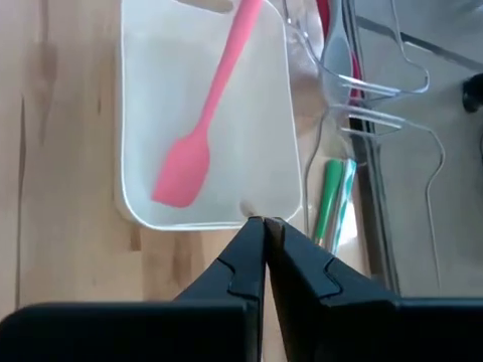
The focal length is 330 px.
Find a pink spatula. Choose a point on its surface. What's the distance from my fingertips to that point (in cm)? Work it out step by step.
Where the fingertips would meet: pixel (273, 234), depth ≈ 10.9 cm
Pink spatula: pixel (187, 166), depth ≈ 28.8 cm
Forward = object depth - fingertip depth = 28.8 - 10.9 = 17.9 cm
Right of the fingertips ≈ -5.8 cm
Down from the fingertips ≈ -2.9 cm
Straight-line distance = √(forward² + right² + down²) = √(17.9² + (-5.8)² + (-2.9)²) = 19.0 cm
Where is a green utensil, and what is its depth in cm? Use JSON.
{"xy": [333, 196], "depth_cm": 37.8}
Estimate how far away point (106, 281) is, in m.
0.256
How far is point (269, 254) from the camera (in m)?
0.092
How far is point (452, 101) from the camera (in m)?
2.250
